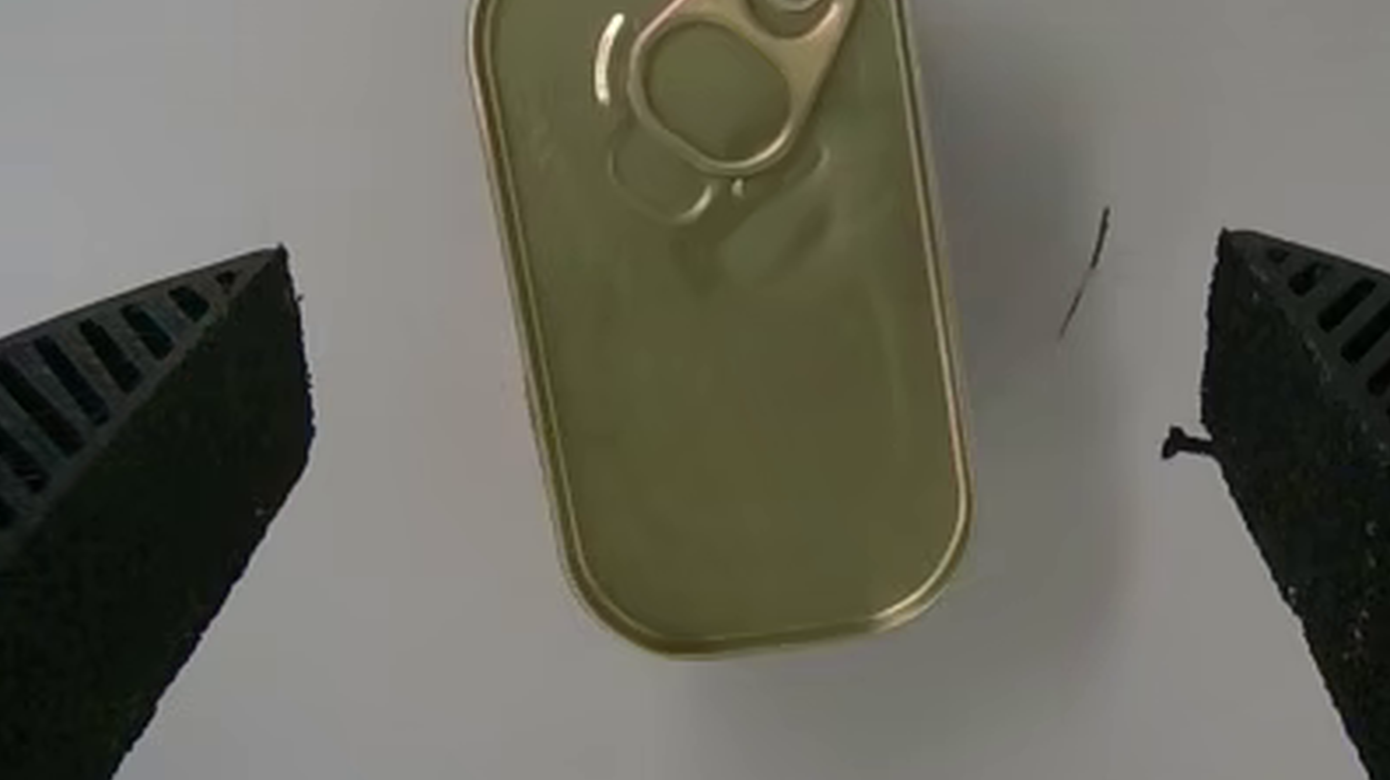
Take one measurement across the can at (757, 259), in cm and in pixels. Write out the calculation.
Real size: about 5.7 cm
Edge pixels: (513, 295), (939, 234)
Size in the image = sqrt((939 - 513)^2 + (295 - 234)^2) = 430 px
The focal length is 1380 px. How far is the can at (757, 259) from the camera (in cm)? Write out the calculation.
Distance = focal length * real size / size in the image = 1380 * 5.7 / 430 = 18.3 cm
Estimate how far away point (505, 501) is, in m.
0.23
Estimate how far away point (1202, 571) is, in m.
0.23
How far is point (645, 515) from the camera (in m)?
0.19
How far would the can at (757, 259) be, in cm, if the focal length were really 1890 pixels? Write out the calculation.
Distance = focal length * real size / size in the image = 1890 * 5.7 / 430 = 25.1 cm
